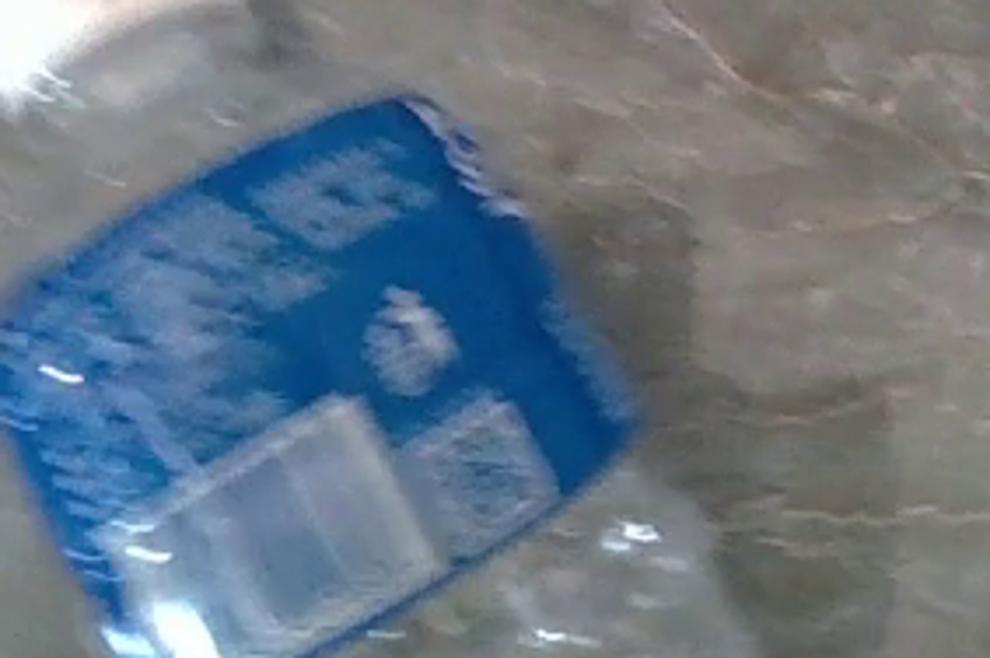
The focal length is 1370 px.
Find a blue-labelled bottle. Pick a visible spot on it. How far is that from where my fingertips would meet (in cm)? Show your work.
Where the fingertips would meet: pixel (523, 653), depth ≈ 9.3 cm
Blue-labelled bottle: pixel (306, 397), depth ≈ 13.0 cm
Ahead = object depth - fingertip depth = 13.0 - 9.3 = 3.7 cm
Right of the fingertips ≈ -2.0 cm
Down from the fingertips ≈ -1.1 cm
Straight-line distance = √(ahead² + right² + down²) = √(3.7² + (-2.0)² + (-1.1)²) = 4.3 cm
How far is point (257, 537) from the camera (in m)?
0.128
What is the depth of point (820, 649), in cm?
18.6
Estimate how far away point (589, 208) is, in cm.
19.4
